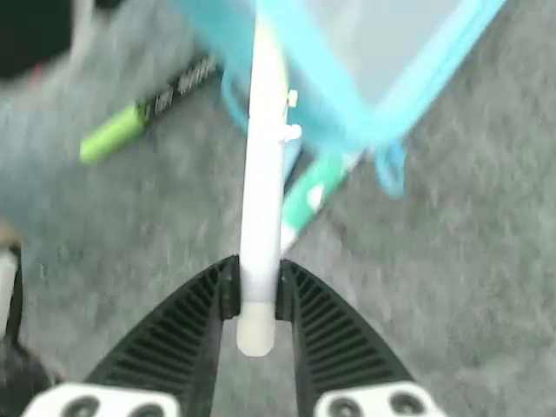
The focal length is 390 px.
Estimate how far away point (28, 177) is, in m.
0.234
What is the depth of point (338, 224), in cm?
24.2
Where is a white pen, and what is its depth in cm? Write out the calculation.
Pixel: (261, 191)
Edge pixels: (259, 356), (280, 45)
Apparent size = √((280 - 259)² + (356 - 45)²) = 312 px
Actual size ≈ 10.0 cm
Depth = focal length × actual size / apparent size = 390 × 10.0 / 312 = 12.5 cm
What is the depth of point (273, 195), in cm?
12.5
